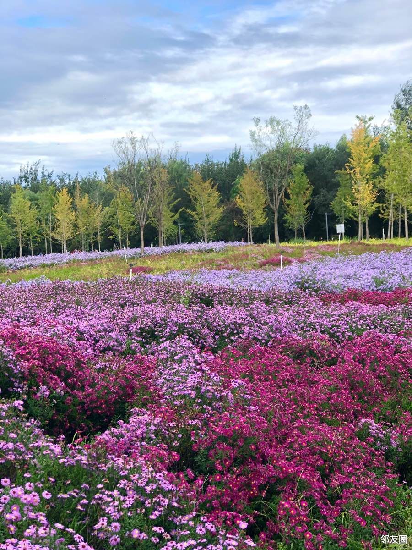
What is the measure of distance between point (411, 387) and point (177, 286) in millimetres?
6154

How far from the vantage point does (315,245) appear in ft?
88.2

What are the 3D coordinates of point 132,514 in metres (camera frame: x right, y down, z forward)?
(-0.39, 1.27, 2.40)

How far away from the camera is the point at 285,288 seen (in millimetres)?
10781

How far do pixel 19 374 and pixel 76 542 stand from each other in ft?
6.58

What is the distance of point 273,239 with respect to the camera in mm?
51156

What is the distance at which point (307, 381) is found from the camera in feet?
17.0

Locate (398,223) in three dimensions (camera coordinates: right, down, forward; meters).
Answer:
(19.78, -5.26, 46.66)

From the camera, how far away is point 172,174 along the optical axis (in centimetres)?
5372

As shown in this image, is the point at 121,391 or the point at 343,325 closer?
the point at 121,391

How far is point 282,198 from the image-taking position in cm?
4428

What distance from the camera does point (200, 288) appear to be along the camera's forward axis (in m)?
9.98

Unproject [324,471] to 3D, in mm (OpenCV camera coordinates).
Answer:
(935, 1548, 3566)

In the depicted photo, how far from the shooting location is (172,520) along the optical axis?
254 cm

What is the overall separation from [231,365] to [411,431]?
6.37 feet

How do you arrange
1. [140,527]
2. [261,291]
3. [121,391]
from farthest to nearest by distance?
1. [261,291]
2. [121,391]
3. [140,527]

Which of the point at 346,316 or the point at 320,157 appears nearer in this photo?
the point at 346,316

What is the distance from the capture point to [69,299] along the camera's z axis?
8.89 m

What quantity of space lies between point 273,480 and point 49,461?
1570mm

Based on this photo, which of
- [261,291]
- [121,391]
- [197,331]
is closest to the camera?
[121,391]

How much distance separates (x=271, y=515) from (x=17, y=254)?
5781cm

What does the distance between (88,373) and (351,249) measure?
19687 millimetres

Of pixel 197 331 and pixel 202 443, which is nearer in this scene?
pixel 202 443
